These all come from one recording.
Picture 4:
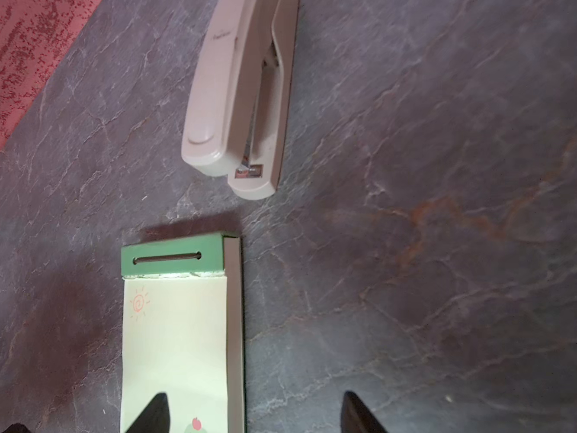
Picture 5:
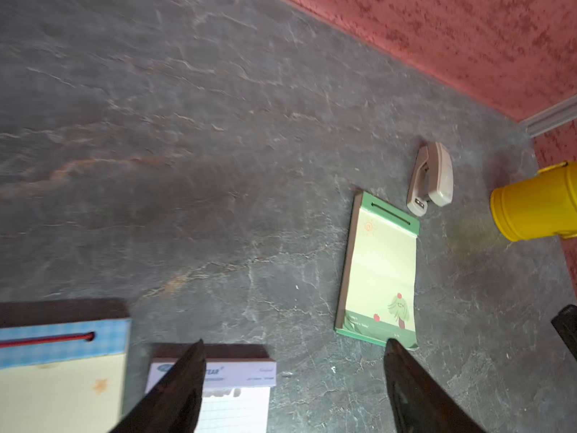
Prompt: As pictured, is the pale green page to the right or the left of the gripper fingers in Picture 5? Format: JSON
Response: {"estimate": "right"}

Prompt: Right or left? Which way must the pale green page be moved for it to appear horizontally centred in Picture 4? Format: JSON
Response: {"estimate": "right"}

